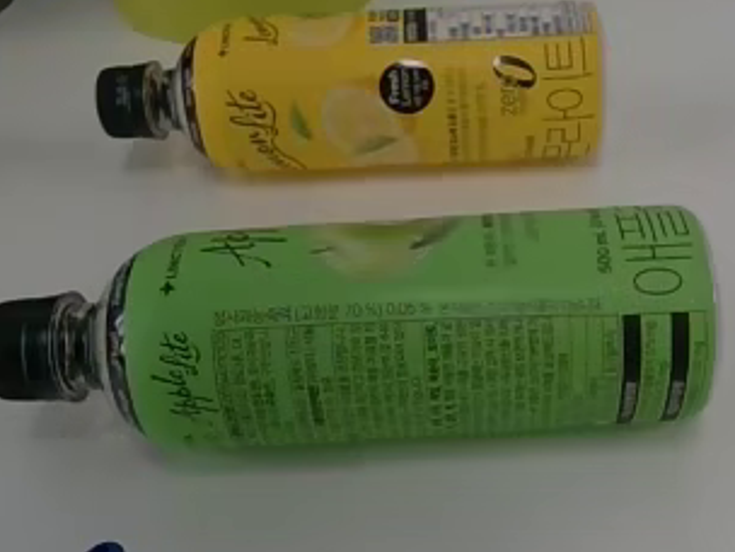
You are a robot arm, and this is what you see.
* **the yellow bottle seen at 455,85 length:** 202 mm
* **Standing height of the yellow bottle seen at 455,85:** 64 mm
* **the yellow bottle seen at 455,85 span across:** 59 mm
